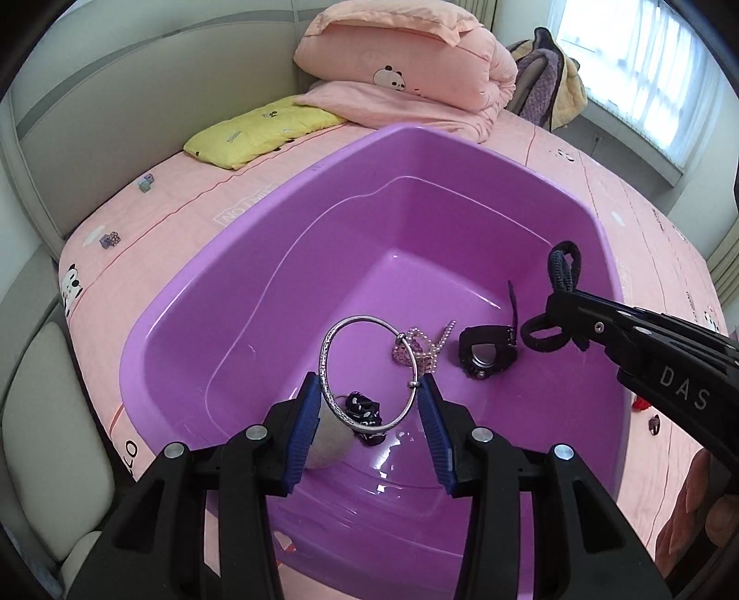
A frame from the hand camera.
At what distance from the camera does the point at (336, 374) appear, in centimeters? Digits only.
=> 29.4
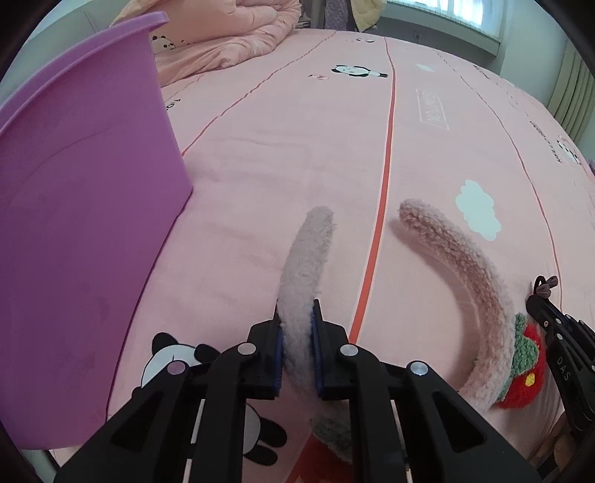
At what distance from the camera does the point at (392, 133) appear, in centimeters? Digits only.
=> 24.4
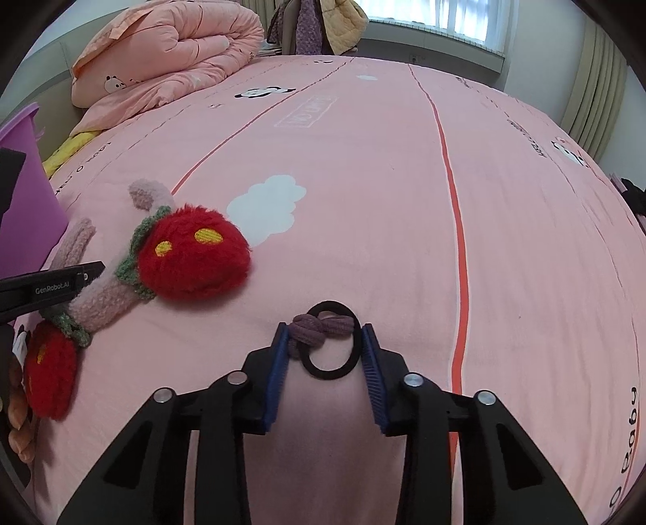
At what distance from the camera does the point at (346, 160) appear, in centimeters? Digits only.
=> 21.0
